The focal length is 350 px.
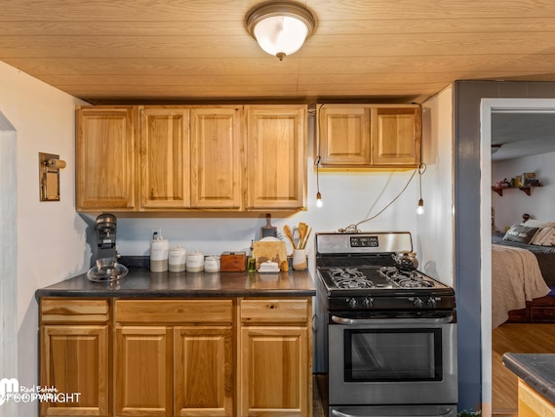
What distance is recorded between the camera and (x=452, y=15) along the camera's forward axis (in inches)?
53.6

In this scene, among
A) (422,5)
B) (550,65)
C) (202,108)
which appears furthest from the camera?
(202,108)

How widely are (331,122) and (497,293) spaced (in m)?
2.70

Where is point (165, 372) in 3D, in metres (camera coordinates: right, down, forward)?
(-0.66, 0.96, 2.06)

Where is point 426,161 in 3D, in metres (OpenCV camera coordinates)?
(1.12, -0.35, 2.57)

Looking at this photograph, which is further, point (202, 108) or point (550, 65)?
point (202, 108)

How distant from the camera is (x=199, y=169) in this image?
2.42 metres

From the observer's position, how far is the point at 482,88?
6.89 feet

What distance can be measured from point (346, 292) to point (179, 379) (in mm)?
1106

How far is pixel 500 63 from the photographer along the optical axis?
184cm

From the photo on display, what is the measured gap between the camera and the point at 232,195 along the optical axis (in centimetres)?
243

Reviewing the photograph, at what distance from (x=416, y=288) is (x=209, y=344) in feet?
4.16

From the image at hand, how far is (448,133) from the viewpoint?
7.23ft

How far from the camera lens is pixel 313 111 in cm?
260

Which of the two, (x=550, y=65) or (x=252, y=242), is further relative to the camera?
(x=252, y=242)

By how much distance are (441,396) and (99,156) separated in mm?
2634

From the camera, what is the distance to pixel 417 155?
2.38m

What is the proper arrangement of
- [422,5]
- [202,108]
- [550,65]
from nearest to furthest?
[422,5] → [550,65] → [202,108]

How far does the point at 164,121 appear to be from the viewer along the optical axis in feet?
7.95

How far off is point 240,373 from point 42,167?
1.72 metres

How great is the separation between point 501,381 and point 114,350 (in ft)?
8.95

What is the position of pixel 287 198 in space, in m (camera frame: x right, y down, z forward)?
(0.07, -0.07, 2.42)

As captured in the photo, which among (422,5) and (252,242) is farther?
(252,242)
